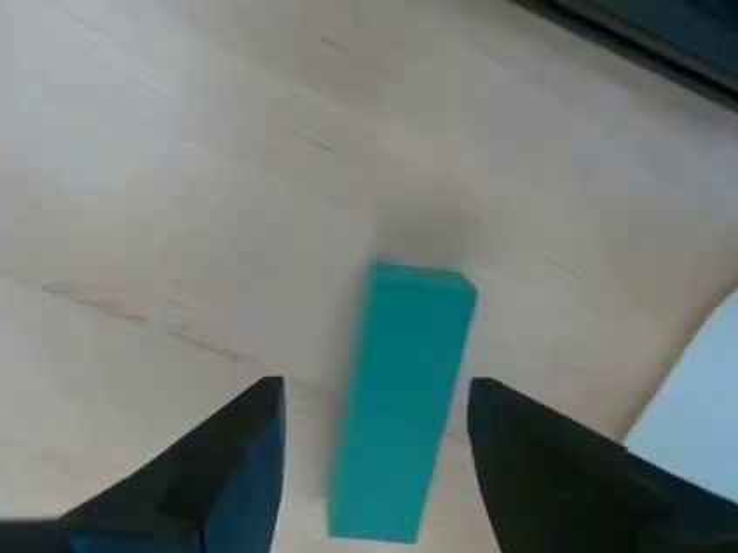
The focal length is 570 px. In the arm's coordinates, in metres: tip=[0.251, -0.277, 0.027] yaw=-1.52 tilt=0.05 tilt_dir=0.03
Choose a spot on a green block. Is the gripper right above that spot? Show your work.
Green block: pixel (419, 304)
Spot straight below the gripper: (363, 344)
Error right in the image ≈ 0.014 m
Error up in the image ≈ 0.010 m
Image right, in the arm's axes = (cos(yaw), sin(yaw)) = (cos(-1.52), sin(-1.52)) = (0.051, -0.999)
Image up, in the arm's axes = (-sin(yaw), cos(yaw)) = (0.999, 0.051)
Move = error right × image right + error up × image up = 0.014 × (0.051, -0.999) + 0.010 × (0.999, 0.051) = (0.011, -0.013) m
New position = tip + move = (0.251, -0.277) + (0.011, -0.013) = (0.262, -0.290) m
Distance to move = √(0.011² + (-0.013)²) = 0.017 m
Lined up (within 0.02 m)? 0.017 < 0.02, so yes
